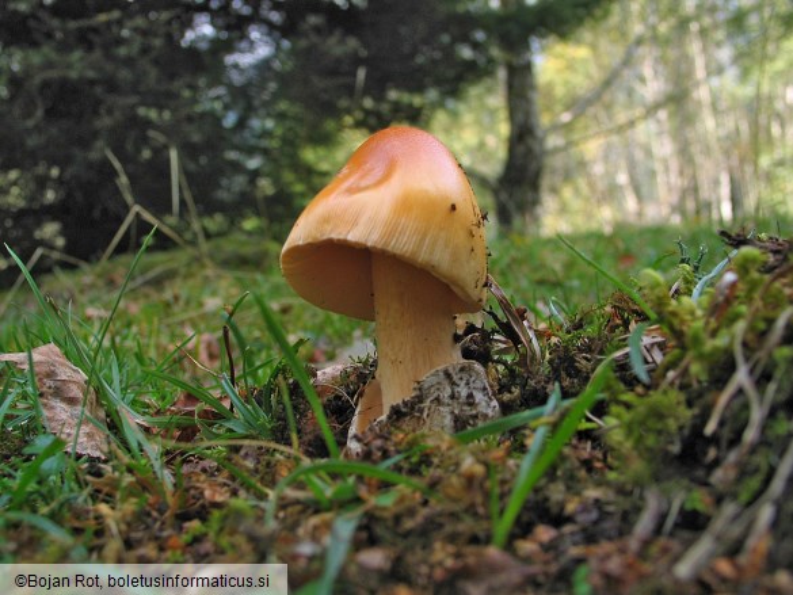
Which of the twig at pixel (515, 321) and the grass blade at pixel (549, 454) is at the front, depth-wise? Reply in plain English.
Of the two, the twig at pixel (515, 321) and the grass blade at pixel (549, 454), the one nearest the camera is the grass blade.
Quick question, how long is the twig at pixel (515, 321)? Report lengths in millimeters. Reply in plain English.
The length of the twig at pixel (515, 321) is about 35 millimetres.
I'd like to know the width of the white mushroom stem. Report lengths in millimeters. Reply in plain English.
Edge to edge, the white mushroom stem spans 27 millimetres.
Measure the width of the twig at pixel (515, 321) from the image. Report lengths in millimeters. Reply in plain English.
The breadth of the twig at pixel (515, 321) is about 4 millimetres.
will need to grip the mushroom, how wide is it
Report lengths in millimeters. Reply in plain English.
To grasp the mushroom, the gripper must open about 65 millimetres.
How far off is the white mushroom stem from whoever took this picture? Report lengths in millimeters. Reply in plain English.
By my estimate, the white mushroom stem is 323 millimetres from the camera.
